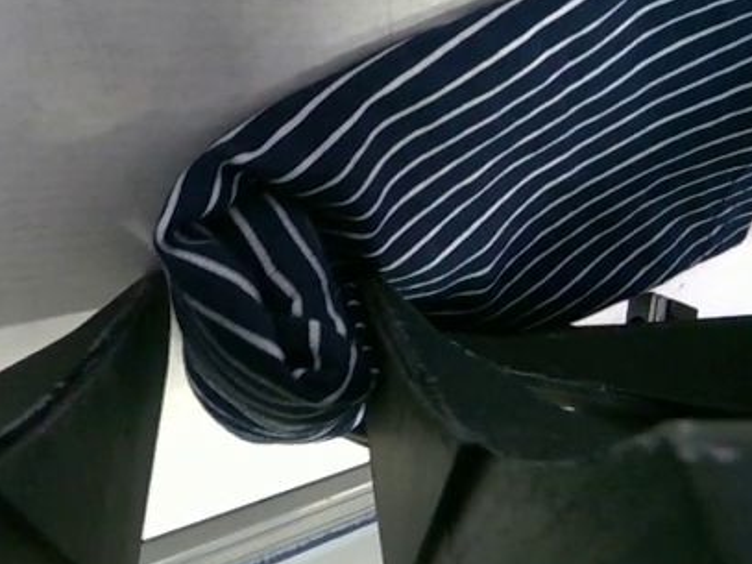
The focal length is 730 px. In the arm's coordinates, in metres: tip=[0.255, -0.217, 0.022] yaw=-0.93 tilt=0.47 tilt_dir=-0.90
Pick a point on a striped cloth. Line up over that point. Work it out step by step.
Striped cloth: pixel (566, 145)
Spot straight below the gripper: (244, 250)
Error right in the picture ≈ 0.074 m
Error up in the picture ≈ 0.010 m
Picture right, in the arm's axes = (cos(yaw), sin(yaw)) = (cos(-0.93), sin(-0.93)) = (0.598, -0.802)
Picture up, in the arm's axes = (-sin(yaw), cos(yaw)) = (0.802, 0.598)
Move = error right × picture right + error up × picture up = 0.074 × (0.598, -0.802) + 0.010 × (0.802, 0.598) = (0.052, -0.053) m
Goal = tip + move = (0.255, -0.217) + (0.052, -0.053) = (0.307, -0.270) m
Distance to move = √(0.052² + (-0.053)²) = 0.074 m
Lined up before moving (within 0.02 m)? 0.074 ≥ 0.02, so no
